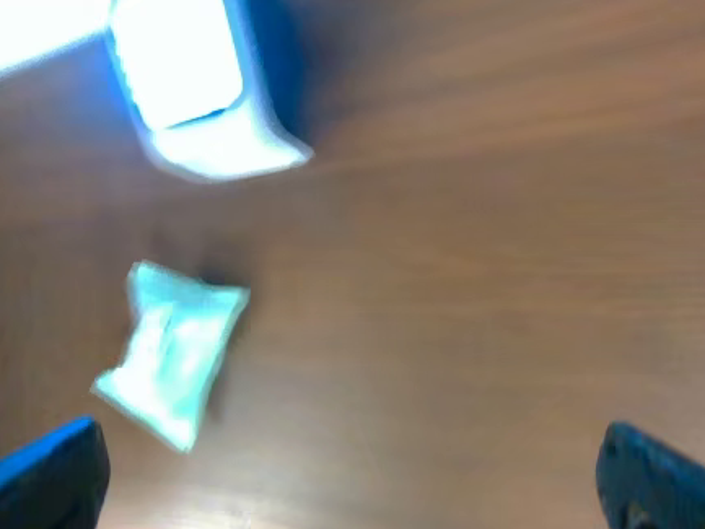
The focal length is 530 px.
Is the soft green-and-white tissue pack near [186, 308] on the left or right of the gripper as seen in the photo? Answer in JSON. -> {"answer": "left"}
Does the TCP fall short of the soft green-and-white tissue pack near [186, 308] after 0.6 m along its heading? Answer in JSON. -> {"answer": false}
